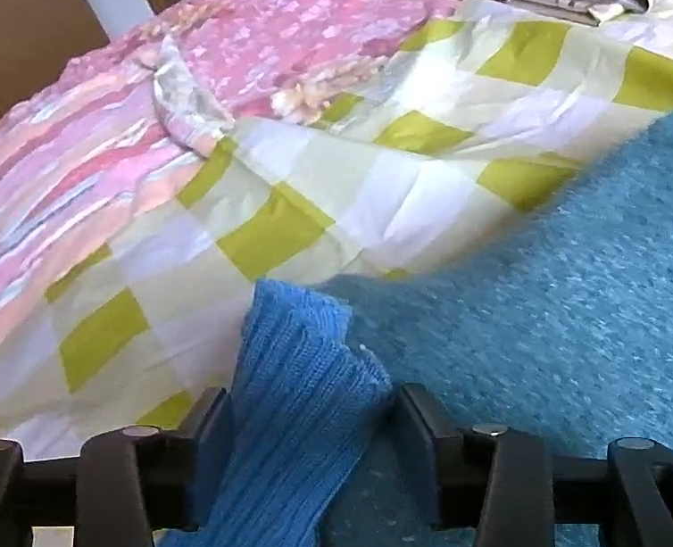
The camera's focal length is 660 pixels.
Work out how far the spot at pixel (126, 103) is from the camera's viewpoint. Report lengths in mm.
644 mm

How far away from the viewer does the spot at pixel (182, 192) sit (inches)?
16.0 in

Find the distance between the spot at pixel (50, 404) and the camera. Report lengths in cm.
29.3 cm

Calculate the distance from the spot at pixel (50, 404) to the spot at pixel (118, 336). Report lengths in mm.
48 mm

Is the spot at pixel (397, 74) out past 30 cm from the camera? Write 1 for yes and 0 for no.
1

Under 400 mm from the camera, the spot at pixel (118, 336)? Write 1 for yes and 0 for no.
1

